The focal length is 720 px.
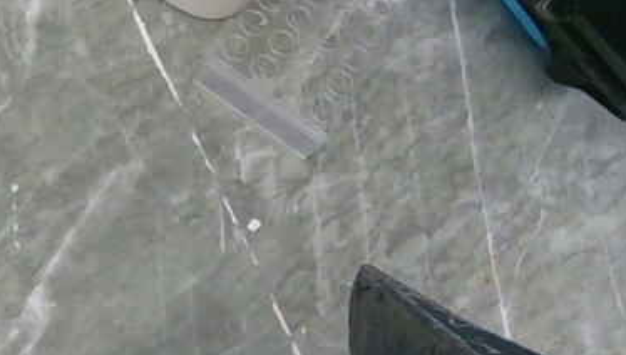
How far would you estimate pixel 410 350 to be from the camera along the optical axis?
0.379 ft

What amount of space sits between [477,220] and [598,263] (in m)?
0.079

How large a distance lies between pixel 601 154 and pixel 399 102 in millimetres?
134

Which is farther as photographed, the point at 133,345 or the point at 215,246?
the point at 215,246

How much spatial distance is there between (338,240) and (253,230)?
4.9 centimetres

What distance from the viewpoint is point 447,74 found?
464mm

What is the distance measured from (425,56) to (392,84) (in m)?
0.031

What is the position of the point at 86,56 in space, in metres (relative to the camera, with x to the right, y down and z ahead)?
(-0.124, -0.067, 0.384)

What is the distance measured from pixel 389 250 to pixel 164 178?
0.131 metres

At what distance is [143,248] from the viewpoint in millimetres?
367

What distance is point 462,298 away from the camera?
1.395 feet

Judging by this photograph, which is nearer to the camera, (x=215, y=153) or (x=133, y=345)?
(x=133, y=345)

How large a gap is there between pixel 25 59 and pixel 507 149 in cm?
28.7

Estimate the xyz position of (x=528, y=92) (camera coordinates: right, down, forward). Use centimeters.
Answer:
(12.8, -5.2, 48.1)

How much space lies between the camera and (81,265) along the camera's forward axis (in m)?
0.352

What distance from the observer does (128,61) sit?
392mm

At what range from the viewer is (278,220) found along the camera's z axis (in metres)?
0.398

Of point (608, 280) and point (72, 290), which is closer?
point (72, 290)

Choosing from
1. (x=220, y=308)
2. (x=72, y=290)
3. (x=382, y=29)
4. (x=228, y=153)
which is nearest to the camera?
(x=72, y=290)

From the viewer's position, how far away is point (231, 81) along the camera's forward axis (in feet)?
1.319

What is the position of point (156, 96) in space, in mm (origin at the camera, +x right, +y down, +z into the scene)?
(-87, -45, 392)

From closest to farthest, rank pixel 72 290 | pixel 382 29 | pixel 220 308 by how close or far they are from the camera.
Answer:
pixel 72 290 < pixel 220 308 < pixel 382 29

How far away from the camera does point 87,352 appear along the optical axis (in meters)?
0.342
